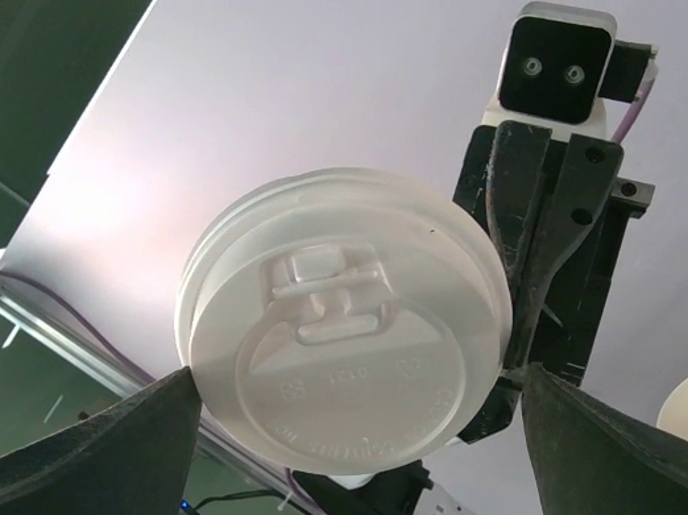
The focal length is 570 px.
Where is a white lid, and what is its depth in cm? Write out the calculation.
Location: (343, 315)
Edges: (185, 278), (500, 365)
Size in the image = sqrt((500 - 185)^2 + (365 - 278)^2) = 327 px
True size: about 7.8 cm
Distance = focal length * true size / size in the image = 570 * 7.8 / 327 = 13.6 cm
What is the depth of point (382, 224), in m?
0.122
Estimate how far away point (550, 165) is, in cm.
22.3
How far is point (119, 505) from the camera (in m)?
0.098
